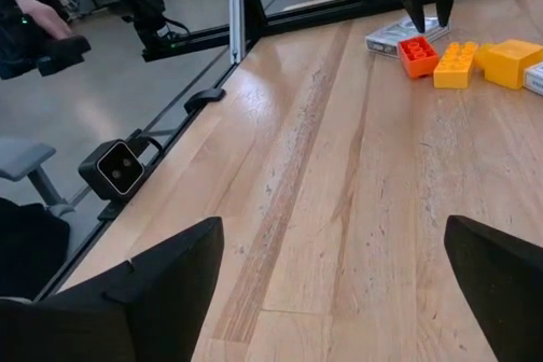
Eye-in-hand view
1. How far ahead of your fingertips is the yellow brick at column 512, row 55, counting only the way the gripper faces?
9.4 inches
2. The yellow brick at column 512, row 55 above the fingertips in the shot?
yes
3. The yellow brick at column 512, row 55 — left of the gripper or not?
no
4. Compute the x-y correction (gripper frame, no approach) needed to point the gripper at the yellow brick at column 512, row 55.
right by 7.2 inches, up by 1.7 inches
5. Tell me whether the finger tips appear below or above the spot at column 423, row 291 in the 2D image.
above
